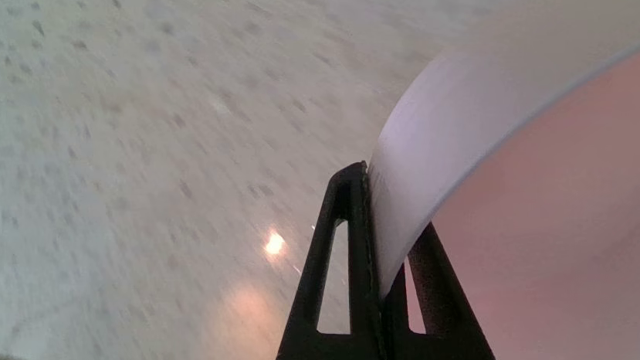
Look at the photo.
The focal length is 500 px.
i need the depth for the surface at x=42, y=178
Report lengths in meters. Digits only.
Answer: 0.163
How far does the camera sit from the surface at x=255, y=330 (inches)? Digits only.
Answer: 8.6
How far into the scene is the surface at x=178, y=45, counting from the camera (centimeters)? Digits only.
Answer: 15.2
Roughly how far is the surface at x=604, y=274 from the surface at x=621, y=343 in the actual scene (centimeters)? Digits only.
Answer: 2.3
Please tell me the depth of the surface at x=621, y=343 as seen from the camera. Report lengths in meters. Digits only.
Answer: 0.154
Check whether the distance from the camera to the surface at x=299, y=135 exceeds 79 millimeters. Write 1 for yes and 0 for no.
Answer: 1
